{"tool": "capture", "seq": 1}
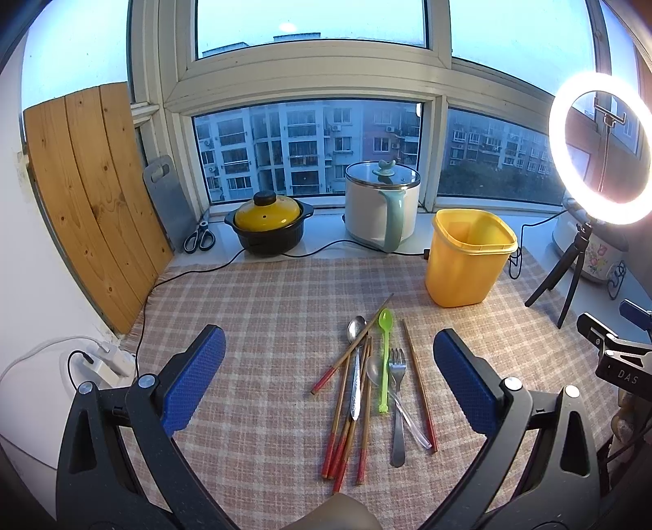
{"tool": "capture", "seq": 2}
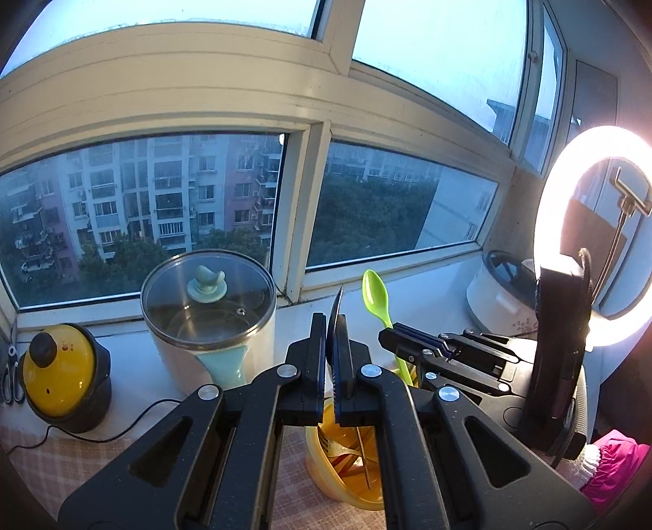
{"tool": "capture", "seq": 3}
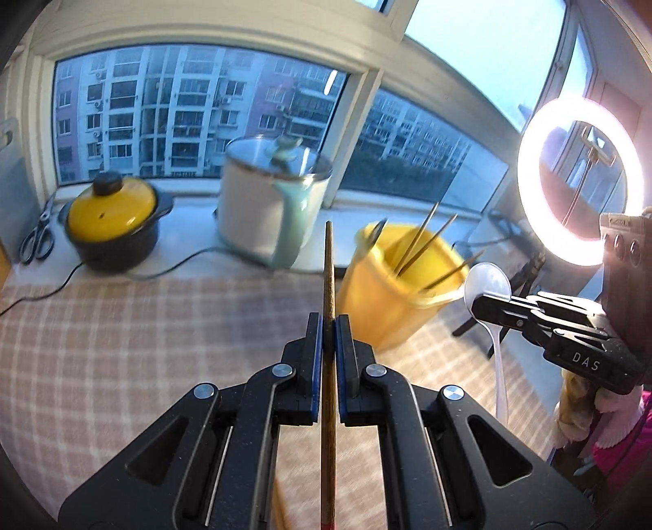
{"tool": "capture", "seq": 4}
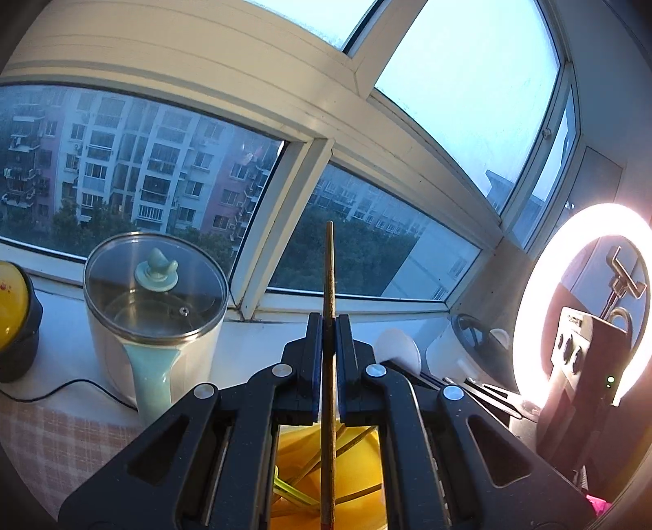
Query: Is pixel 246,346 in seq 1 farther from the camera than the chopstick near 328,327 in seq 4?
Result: Yes
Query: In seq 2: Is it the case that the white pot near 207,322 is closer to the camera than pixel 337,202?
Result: Yes
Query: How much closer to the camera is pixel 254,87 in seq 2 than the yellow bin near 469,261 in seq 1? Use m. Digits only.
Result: 0.077
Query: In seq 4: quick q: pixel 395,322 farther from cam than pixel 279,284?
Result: Yes
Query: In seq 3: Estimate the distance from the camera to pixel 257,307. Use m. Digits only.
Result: 0.320
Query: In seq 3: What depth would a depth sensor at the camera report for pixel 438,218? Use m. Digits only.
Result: 0.805
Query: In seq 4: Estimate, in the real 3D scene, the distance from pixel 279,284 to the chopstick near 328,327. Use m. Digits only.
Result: 0.400
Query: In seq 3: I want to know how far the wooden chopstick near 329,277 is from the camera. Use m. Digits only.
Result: 0.142
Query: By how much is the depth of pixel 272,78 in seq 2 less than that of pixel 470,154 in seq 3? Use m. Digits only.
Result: 0.473
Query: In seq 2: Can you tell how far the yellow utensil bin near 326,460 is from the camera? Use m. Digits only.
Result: 0.146
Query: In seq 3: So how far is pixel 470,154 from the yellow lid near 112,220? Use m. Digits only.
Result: 0.970
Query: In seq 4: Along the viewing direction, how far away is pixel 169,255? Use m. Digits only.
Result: 0.248
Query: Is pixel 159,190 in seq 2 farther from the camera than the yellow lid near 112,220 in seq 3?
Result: Yes
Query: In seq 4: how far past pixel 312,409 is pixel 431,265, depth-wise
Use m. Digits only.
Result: 0.696
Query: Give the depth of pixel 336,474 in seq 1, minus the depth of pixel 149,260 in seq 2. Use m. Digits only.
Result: -0.150
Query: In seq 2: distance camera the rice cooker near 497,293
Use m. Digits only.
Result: 0.437
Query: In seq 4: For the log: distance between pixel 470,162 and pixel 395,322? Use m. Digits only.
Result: 0.516
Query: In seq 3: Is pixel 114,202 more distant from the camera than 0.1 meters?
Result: Yes
